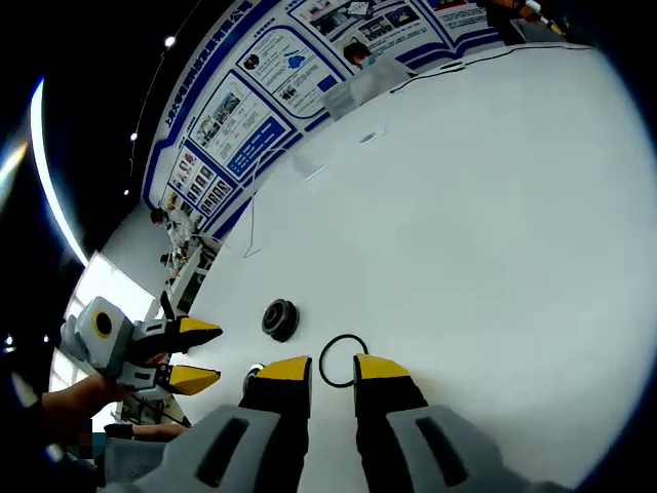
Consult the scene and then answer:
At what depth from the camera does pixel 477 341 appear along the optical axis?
0.094 metres

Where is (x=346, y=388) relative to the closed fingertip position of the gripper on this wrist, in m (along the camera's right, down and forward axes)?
(0.006, 0.032, 0.005)

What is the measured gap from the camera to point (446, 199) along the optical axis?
6.88 inches

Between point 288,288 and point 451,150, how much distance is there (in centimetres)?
26.2

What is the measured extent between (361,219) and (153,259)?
4.599 m

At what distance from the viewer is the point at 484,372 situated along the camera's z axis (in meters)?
0.081

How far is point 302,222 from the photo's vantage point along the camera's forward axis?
1.203 feet

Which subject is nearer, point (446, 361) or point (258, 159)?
point (446, 361)

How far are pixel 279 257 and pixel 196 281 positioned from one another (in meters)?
2.034

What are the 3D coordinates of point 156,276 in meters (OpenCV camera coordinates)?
(-3.379, 0.428, 3.147)

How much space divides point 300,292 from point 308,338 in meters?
0.066

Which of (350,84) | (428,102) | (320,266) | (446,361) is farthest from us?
(350,84)

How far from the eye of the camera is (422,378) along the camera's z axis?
0.339 ft

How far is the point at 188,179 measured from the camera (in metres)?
2.705

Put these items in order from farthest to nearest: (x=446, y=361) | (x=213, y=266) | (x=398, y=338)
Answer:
1. (x=213, y=266)
2. (x=398, y=338)
3. (x=446, y=361)

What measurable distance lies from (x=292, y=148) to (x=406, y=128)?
2.223 meters

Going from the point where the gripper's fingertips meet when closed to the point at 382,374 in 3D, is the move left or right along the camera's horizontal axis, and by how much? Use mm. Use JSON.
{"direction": "right", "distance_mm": 20}

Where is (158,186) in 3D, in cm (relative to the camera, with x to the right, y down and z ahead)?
(-315.0, -123.3, 285.2)

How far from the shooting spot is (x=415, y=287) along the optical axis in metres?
0.147

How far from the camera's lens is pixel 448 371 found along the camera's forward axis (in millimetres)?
96

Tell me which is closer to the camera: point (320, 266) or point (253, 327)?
point (320, 266)

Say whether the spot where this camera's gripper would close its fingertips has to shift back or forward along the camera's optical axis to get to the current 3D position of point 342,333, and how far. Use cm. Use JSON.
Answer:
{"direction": "forward", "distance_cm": 4.0}

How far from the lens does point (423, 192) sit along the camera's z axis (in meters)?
0.202

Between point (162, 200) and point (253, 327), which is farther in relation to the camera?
point (162, 200)

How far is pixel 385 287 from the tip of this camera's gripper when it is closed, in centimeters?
6.6

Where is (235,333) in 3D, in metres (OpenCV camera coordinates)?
(-0.146, 0.118, 0.288)

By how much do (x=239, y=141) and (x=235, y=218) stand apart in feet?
4.637
